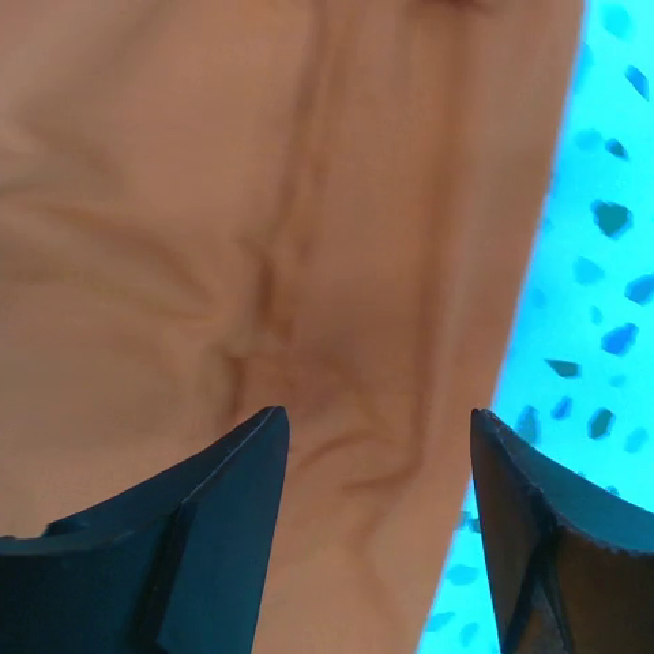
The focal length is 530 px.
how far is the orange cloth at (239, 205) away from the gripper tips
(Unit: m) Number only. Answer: 0.094
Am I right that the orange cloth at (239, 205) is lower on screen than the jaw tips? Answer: no
